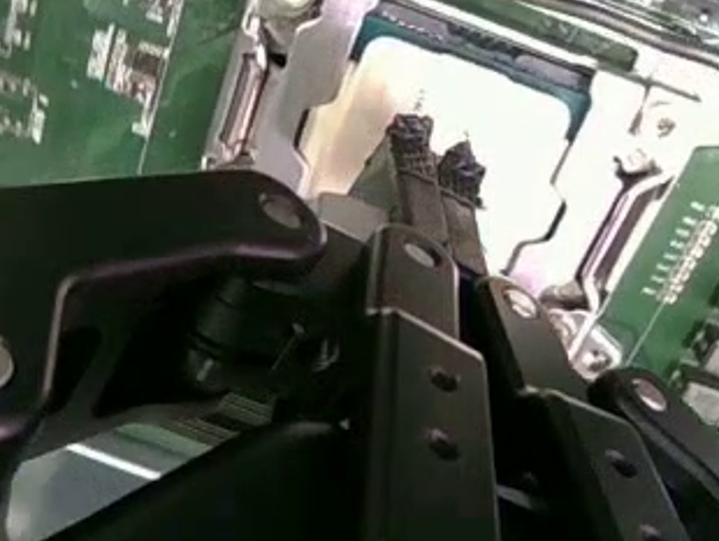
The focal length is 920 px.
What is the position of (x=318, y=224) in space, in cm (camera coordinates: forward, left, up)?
(11.7, 0.5, 0.6)

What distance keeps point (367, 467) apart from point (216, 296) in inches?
1.50

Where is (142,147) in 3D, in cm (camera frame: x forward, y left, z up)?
(18.2, 4.3, 2.4)

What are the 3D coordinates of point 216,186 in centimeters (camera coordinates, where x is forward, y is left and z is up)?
(11.3, 1.8, 1.0)

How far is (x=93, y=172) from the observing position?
0.605 feet

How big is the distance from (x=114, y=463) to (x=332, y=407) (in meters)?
0.123

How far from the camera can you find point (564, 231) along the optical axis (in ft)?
0.568

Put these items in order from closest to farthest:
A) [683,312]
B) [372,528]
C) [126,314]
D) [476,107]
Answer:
[372,528], [126,314], [476,107], [683,312]

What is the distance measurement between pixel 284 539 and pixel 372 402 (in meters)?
0.016

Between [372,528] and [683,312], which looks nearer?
[372,528]

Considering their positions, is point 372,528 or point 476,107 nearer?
point 372,528

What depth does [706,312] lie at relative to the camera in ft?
0.602

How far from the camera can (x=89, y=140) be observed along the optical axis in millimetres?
183

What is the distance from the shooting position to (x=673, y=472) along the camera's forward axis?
0.108m

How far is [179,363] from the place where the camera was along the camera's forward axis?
0.107m

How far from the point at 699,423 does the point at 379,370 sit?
0.172 ft

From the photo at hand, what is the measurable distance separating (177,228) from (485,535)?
0.047m

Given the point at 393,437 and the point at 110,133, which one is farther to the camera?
the point at 110,133

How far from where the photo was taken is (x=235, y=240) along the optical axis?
0.104 metres

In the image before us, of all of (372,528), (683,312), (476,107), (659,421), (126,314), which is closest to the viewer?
(372,528)

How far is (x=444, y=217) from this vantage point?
14.1 centimetres

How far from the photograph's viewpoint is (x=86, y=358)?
9.3 centimetres

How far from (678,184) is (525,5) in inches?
1.76
